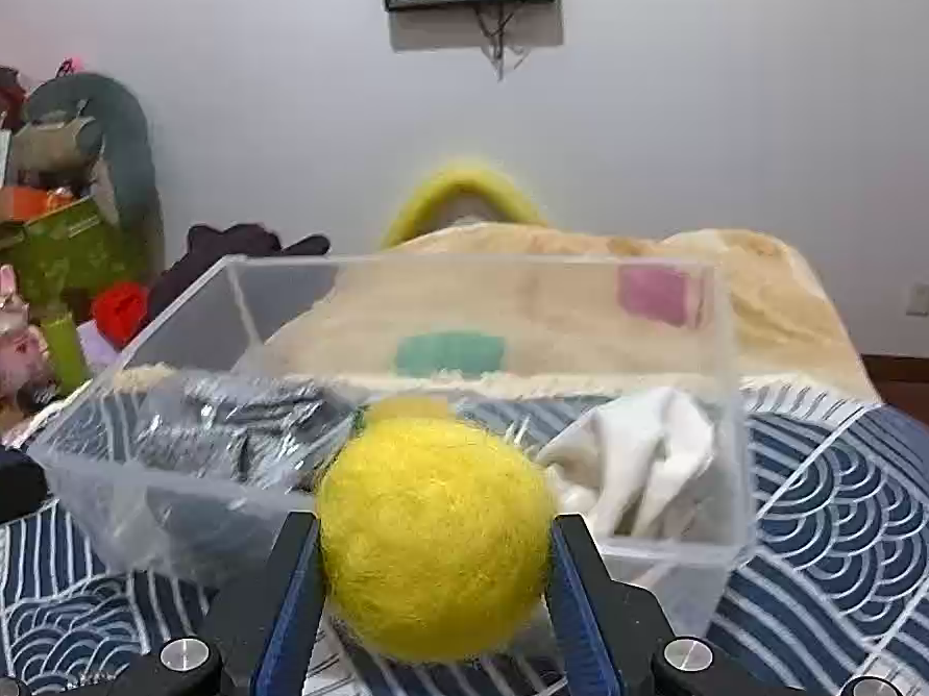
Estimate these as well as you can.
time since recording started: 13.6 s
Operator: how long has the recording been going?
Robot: 13.6 seconds
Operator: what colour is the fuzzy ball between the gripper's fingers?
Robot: it's yellow.
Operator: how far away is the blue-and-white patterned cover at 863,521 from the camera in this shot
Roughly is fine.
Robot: ~205 millimetres
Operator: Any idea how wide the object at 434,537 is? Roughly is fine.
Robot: ~48 millimetres
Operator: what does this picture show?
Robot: a gripper holding a fuzzy round thing by a see-through plastic bin on what looks like a bed.
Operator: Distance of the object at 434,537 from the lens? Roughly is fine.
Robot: ~110 millimetres
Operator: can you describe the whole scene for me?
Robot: a gripper is holding a fuzzy yellow ball in front of a clear plastic bin that has some shiny silver packaging and a white cloth-like item in it. the bin sits on a patterned fabric, with a cream blanket behind it. there's a plain pale wall at the back and a pile of colourful stuff off to the left.
